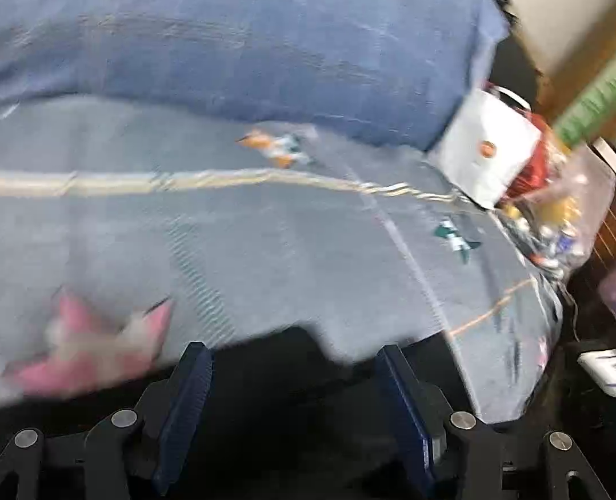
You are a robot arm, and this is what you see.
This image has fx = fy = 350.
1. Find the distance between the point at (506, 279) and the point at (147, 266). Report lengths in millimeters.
535 mm
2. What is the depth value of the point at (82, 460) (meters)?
0.057 m
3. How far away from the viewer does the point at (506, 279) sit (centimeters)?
51.8 cm
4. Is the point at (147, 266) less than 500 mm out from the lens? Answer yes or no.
Yes
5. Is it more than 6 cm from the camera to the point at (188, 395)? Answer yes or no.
Yes
